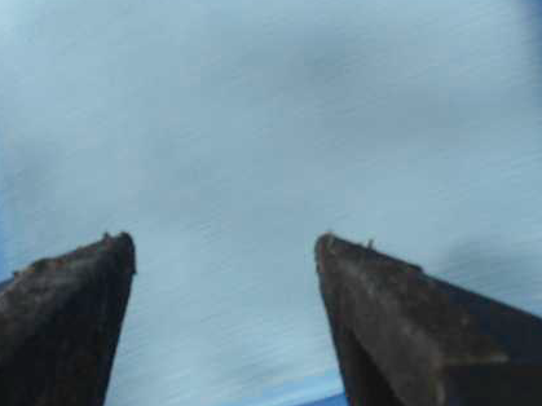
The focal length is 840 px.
- Distance from camera to the spot at [454, 107]: does it exceed 400mm? Yes or no?
- no
- What's the range from the camera to the spot at [334, 75]?
- I'd say 227mm.
- Let me check the distance from the spot at [360, 206] to the spot at [360, 142].
- About 17mm apart.
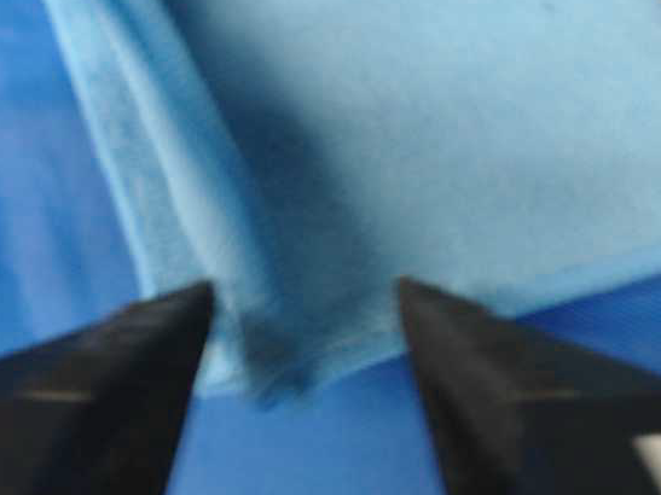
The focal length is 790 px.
- Distance from camera to the spot at [305, 489]: does it exceed 100mm? Yes or no?
- yes
- What's the range from the camera to the spot at [531, 88]?
- I'd say 189mm.
- Let me check the distance from the spot at [660, 250] to the spot at [637, 146].
- About 25mm apart.
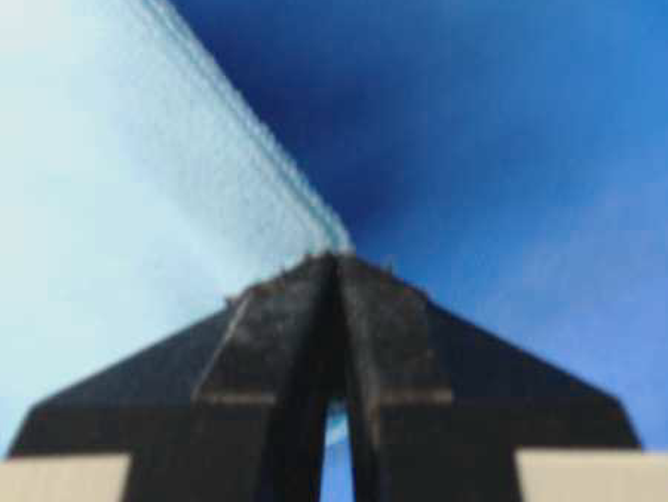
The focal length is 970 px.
- Distance from camera to the spot at [578, 363]: does it exceed 510mm? Yes or no?
- no
- What's the range from the camera to the spot at [532, 213]?
- I'd say 255mm.
- Let me check the distance from the spot at [578, 363] to the spot at [398, 9].
- About 106mm apart.
